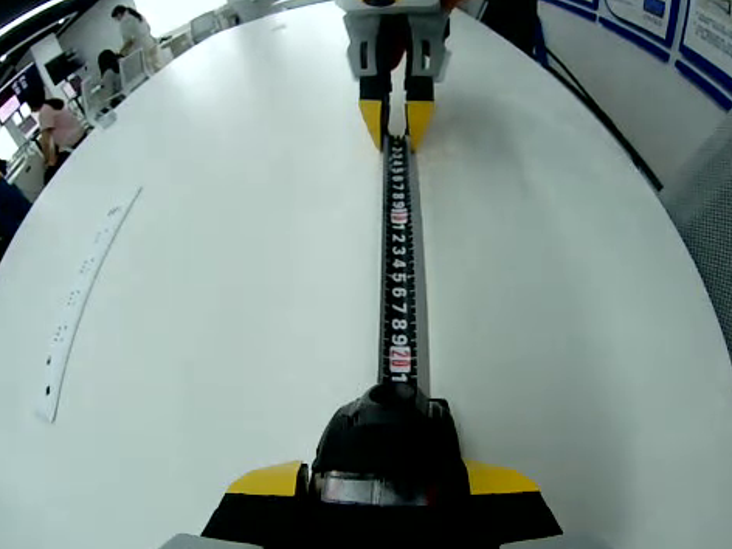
What's the depth to the black tape measure case at (388, 493)?
Answer: 6.7cm
Which of the point at (557, 50) or the point at (165, 81) is the shorter distance from the camera?
Answer: the point at (165, 81)
Estimate the distance from the camera to the point at (137, 135).
Answer: 48.8cm
